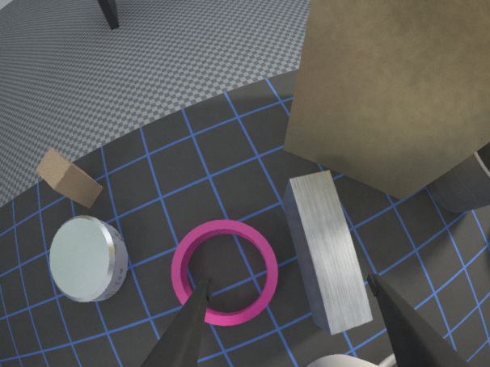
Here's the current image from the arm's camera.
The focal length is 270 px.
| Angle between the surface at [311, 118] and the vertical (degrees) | 0 |
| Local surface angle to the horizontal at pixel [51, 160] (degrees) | 0 |
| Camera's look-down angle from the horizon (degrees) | 69 |
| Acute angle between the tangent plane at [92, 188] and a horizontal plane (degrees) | 90 |
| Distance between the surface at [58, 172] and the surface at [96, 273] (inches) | 4 |
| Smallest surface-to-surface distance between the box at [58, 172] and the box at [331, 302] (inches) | 8 |
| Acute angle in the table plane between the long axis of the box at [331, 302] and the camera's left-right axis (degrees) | 77 |
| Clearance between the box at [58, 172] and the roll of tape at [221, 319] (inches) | 5 |
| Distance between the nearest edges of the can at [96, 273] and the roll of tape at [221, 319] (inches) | 2 |
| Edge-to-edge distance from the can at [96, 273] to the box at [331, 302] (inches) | 6 |
